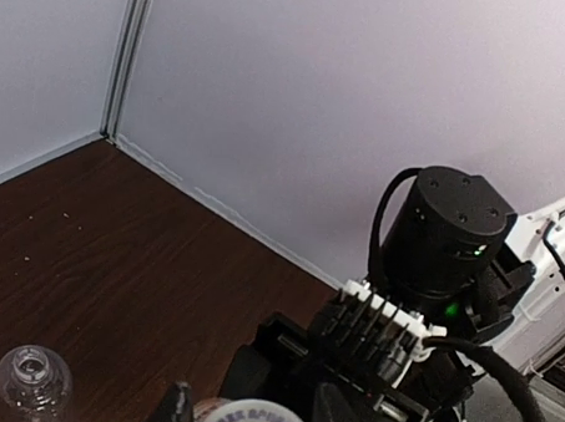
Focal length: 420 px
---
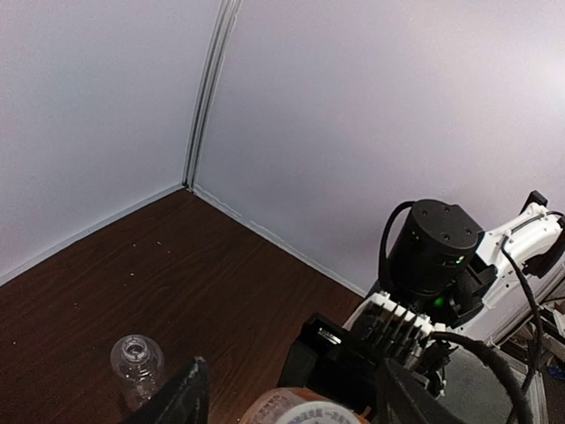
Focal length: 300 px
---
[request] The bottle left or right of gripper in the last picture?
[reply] Left.
